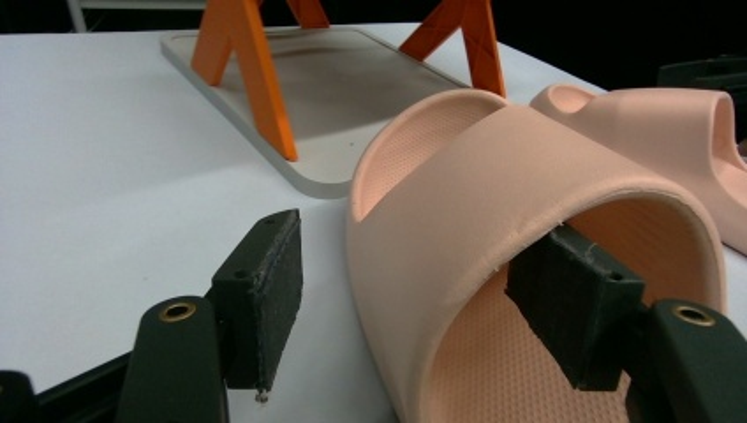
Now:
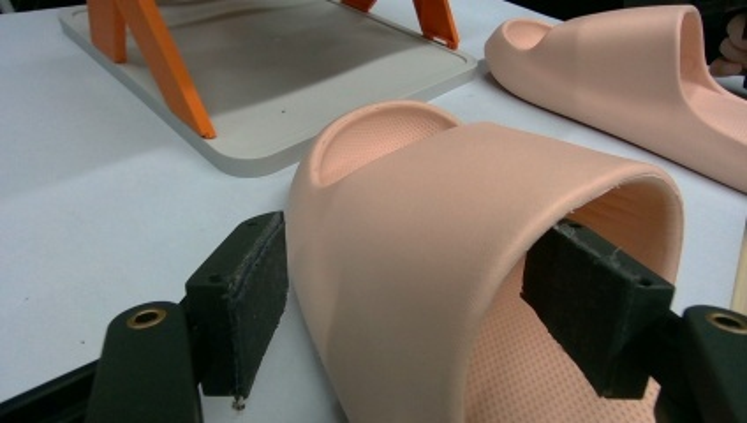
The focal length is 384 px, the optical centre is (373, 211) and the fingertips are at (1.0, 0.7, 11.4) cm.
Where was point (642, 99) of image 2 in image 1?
[674, 169]
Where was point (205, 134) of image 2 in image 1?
[289, 157]
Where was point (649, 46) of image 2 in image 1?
[684, 123]
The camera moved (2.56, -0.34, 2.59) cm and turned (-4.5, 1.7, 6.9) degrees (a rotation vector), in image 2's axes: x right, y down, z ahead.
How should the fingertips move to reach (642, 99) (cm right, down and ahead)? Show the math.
Match in image 1: (674, 169)
Lens distortion: small
With the camera's turn undone = (674, 169) rotated by (4.5, -1.7, -6.9) degrees = (652, 104)
Disparity in x = 652 - 642 = 10 px
Pixels from centre = 652 - 373 = 279 px
Depth = (focal length * move right - pixels from centre * move ahead) / disparity = (384 * 2.56 - 279 * 2.59) / 10 = (983.04 - 722.61) / 10 = 260.43 / 10 = 26.0 cm
Right of the camera ≈ 18.4 cm
Down from the camera ≈ -7.7 cm
From the fingertips = (right, down, depth) - fingertips = (18.4, -7.7, 26.0) - (1.0, 0.7, 11.4) = (17.4, -8.4, 14.6) cm
If I closed now, would that point be between the fingertips? no
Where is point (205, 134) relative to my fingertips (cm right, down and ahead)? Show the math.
Match in image 1: (289, 157)
Lens distortion: small
With the camera's turn undone = (289, 157) rotated by (4.5, -1.7, -6.9) degrees = (268, 137)
Disparity in x = 268 - 205 = 63 px
Pixels from centre = 268 - 373 = -105 px
Depth = (focal length * move right - pixels from centre * move ahead) / disparity = (384 * 2.56 - (-105) * 2.59) / 63 = (983.04 - (-271.95)) / 63 = 1254.99 / 63 = 19.9 cm
Right of the camera = (x - centre x) * depth / focal length = (205 - 373) * 19.9 / 384 = -8.7 cm
Down from the camera = (y - centre y) * depth / focal length = (134 - 211) * 19.9 / 384 = -4.0 cm
From the fingertips = (right, down, depth) - fingertips = (-8.7, -4.0, 19.9) - (1.0, 0.7, 11.4) = (-9.7, -4.7, 8.5) cm
If I closed now, would that point be between the fingertips? no
